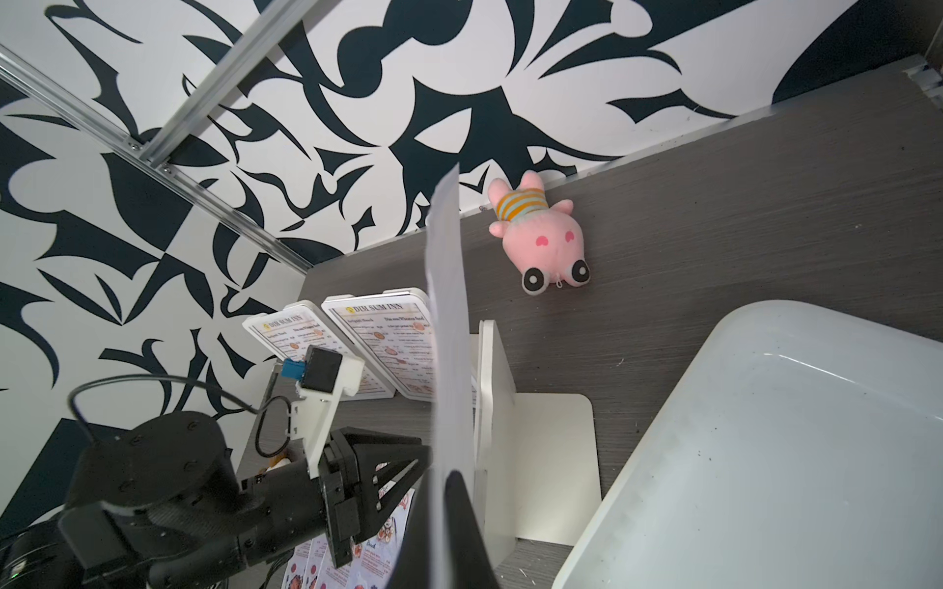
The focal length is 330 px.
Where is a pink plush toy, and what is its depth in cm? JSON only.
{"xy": [538, 231], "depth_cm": 44.8}
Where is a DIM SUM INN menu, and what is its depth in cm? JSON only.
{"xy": [290, 330], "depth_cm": 49.3}
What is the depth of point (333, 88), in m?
0.54
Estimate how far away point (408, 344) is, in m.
0.41
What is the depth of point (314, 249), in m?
0.91
